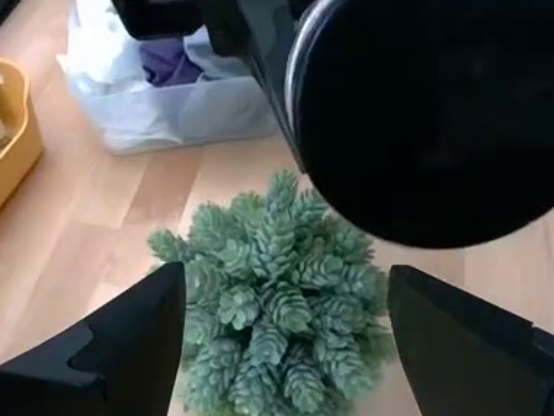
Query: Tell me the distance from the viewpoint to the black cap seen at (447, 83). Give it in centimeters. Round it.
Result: 6 cm
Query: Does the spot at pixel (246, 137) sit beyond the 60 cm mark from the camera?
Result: No
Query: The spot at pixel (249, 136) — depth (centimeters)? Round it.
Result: 45 cm
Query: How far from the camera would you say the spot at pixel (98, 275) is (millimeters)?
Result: 365 mm
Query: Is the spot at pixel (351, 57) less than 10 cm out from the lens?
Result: Yes
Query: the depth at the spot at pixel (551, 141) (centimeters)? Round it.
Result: 7 cm
